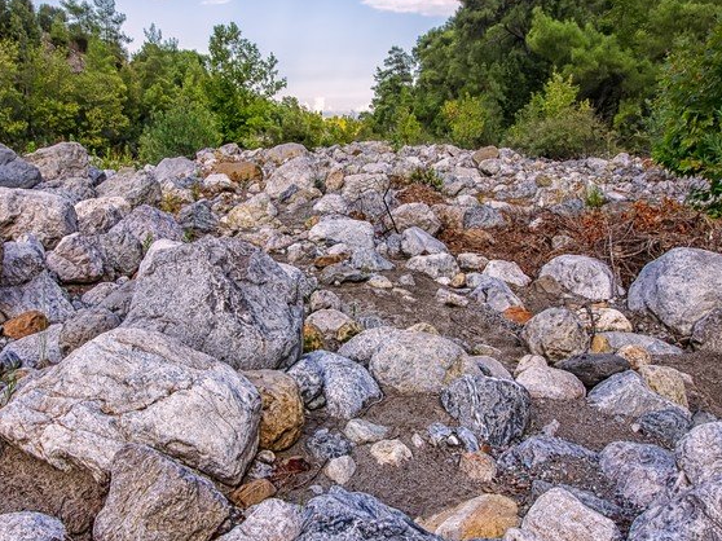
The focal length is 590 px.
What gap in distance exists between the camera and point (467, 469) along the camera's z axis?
8.55ft

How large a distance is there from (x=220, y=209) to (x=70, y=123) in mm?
15462

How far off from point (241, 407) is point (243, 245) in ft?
4.99

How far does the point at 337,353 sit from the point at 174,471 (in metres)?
1.52

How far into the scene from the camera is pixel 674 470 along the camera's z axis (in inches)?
94.4

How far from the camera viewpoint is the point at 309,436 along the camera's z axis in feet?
9.12

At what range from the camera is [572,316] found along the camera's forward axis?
4.01 meters

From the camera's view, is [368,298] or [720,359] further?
[368,298]

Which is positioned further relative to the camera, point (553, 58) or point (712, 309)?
point (553, 58)

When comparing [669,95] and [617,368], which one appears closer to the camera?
[617,368]

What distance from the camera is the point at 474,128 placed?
17.6 m

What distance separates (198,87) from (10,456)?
17.3 metres

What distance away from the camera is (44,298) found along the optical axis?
13.3ft

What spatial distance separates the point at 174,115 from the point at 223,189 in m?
5.98

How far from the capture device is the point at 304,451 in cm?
267

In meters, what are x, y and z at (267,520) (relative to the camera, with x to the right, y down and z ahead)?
(-0.34, 0.90, 2.11)

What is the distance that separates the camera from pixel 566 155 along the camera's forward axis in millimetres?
13362

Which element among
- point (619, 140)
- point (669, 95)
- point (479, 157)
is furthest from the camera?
point (619, 140)

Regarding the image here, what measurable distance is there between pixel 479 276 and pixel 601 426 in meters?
2.29

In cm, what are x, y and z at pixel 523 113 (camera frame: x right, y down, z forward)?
(495, -486, 1862)

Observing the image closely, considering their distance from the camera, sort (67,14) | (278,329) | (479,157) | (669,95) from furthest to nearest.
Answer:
(67,14) → (479,157) → (669,95) → (278,329)

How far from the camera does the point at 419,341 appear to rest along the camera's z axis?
11.2 feet

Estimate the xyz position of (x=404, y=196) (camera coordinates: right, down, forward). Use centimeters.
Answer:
(52, -93, 740)
